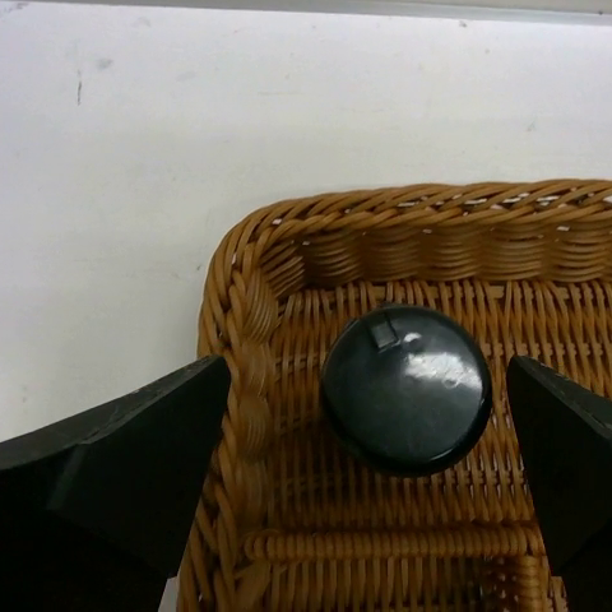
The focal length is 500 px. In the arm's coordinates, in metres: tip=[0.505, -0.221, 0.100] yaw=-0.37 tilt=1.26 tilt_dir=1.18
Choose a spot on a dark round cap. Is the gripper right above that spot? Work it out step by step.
Dark round cap: pixel (406, 389)
Spot straight below the gripper: (365, 368)
Offset right in the image ≈ 0.009 m
Offset up in the image ≈ -0.014 m
Image right, in the arm's axes = (cos(yaw), sin(yaw)) = (cos(-0.37), sin(-0.37)) = (0.932, -0.362)
Image up, in the arm's axes = (-sin(yaw), cos(yaw)) = (0.362, 0.932)
Move = offset right * image right + offset up * image up = 0.009 * (0.932, -0.362) + (-0.014) * (0.362, 0.932) = (0.003, -0.016) m
Goal = tip + move = (0.505, -0.221) + (0.003, -0.016) = (0.508, -0.237) m
Distance to move = sqrt(0.003^2 + (-0.016)^2) = 0.016 m
Lined up (within 0.02 m)? 0.016 < 0.02, so yes
